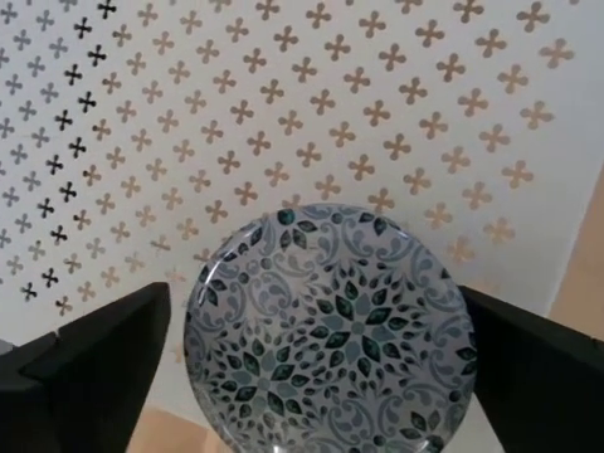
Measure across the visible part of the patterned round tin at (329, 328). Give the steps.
Actual span: about 6.0 cm
Opposite edges: (184, 328), (473, 328)
Span in pixels = 473 - 184 = 289 px
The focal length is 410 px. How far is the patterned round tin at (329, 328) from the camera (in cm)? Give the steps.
Depth = focal length * actual span / span in pixels = 410 * 6.0 / 289 = 8.5 cm
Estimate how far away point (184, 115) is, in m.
0.13
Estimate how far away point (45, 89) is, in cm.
14.3
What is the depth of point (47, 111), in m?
0.14
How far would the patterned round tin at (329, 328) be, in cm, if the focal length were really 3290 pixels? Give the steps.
Depth = focal length * actual span / span in pixels = 3290 * 6.0 / 289 = 68.3 cm
